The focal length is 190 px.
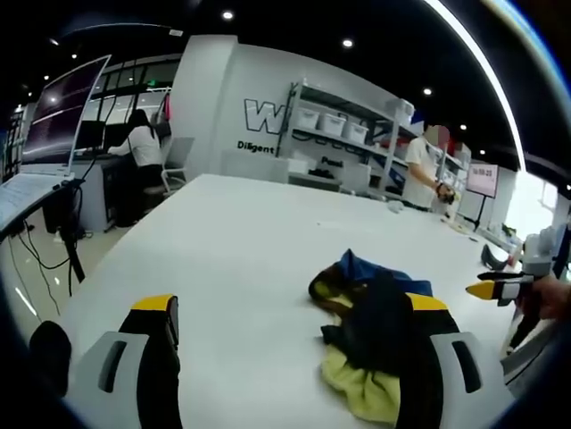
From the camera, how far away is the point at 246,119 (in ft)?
7.76

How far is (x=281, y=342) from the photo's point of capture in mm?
176

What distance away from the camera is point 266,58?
207.2cm

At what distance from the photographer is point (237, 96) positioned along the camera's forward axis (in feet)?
7.23

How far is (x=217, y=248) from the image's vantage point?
0.33m

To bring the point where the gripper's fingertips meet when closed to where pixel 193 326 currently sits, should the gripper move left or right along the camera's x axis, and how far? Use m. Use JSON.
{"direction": "left", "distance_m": 0.106}

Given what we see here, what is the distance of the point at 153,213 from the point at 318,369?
0.49 meters

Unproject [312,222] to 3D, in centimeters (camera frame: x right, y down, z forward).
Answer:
(7.0, 2.4, 57.8)

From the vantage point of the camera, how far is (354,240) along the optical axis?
1.637 feet

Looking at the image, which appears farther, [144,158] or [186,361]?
[144,158]

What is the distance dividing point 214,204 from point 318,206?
0.41 meters

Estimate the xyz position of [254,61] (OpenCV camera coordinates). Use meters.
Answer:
(-0.509, -2.216, 2.051)

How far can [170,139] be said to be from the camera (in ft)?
6.29

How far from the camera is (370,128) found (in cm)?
285.3

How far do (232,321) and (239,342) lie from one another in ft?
0.11

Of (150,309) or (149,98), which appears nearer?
(150,309)

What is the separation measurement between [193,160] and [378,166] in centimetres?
301.0

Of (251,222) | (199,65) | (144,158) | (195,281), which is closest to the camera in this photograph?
(195,281)

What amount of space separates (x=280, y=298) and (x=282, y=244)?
6.48 inches

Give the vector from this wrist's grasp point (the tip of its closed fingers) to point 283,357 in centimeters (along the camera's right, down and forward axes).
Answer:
(-0.4, 10.0, 3.3)

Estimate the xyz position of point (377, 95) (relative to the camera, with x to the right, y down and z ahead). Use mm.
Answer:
(1591, -2150, 2660)

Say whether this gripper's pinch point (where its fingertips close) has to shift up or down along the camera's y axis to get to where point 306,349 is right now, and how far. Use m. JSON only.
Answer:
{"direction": "down", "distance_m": 0.100}

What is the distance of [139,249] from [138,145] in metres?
1.70

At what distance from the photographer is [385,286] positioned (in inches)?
8.09

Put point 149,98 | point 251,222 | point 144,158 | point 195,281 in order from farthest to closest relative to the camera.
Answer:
point 149,98
point 144,158
point 251,222
point 195,281

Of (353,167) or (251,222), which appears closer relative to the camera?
(251,222)

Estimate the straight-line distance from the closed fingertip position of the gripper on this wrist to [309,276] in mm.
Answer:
198
